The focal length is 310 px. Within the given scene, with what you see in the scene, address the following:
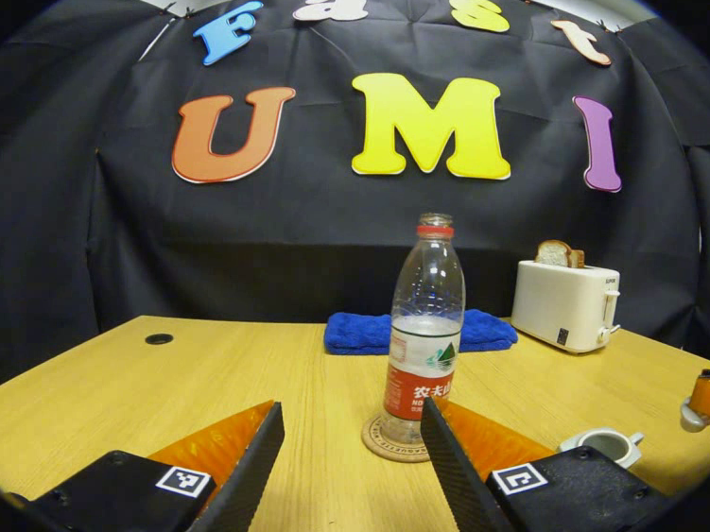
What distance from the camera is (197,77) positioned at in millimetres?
566

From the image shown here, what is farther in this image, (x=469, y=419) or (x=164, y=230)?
(x=164, y=230)

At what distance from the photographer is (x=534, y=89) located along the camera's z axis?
512 millimetres

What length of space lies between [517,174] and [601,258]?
0.33 metres

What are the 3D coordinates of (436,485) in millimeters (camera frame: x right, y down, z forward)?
(60, 182, 161)

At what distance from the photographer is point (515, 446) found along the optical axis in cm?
8.5

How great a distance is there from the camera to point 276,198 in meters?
0.57

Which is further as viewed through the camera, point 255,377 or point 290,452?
point 255,377

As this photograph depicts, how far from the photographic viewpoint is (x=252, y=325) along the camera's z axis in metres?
0.56

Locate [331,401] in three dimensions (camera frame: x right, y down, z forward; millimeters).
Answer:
(-26, 166, 297)

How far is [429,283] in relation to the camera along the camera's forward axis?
0.680 feet

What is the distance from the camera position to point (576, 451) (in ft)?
0.21

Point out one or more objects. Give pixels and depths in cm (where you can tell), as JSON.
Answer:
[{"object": "white toaster", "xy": [564, 304], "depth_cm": 40.8}, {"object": "folded blue cloth", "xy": [359, 333], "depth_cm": 47.6}, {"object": "white teapot", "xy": [604, 445]}, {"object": "round coaster", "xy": [382, 440], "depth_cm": 22.0}, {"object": "small white lid", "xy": [691, 420]}, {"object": "water bottle", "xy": [424, 333]}]

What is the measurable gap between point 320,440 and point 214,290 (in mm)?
462

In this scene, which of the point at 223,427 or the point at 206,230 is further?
the point at 206,230

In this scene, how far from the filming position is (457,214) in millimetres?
568

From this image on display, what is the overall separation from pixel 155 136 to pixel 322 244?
517 millimetres

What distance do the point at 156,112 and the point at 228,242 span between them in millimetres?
459
